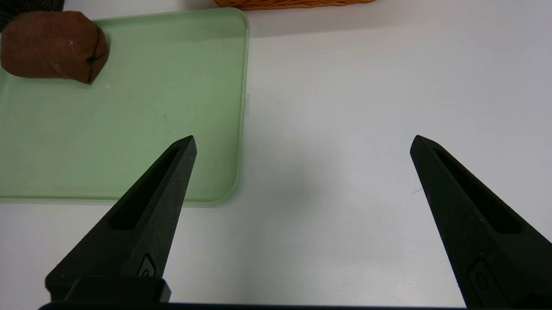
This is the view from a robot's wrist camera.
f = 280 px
- the spot at pixel (143, 56) depth: 39.3 centimeters
- measured depth of the spot at pixel (274, 285): 29.0 centimeters
- the spot at pixel (513, 108) camera range: 30.2 centimeters
